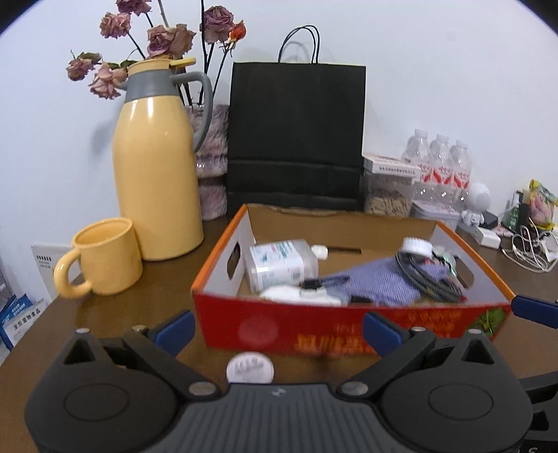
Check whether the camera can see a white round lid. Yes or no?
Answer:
Yes
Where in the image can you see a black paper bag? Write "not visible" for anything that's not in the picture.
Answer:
296,139
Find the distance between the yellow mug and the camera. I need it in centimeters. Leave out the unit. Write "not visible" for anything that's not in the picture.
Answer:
27.0
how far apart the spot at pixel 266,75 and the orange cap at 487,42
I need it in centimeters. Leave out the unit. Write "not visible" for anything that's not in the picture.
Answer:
not visible
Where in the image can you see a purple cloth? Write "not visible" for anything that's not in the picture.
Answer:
380,282
